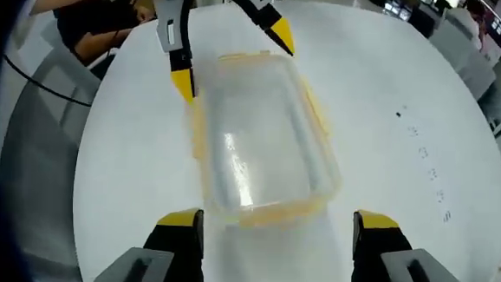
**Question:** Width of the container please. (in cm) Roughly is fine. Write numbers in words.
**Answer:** Seventeen centimetres.

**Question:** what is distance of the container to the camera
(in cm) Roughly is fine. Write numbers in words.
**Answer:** Twenty-two centimetres.

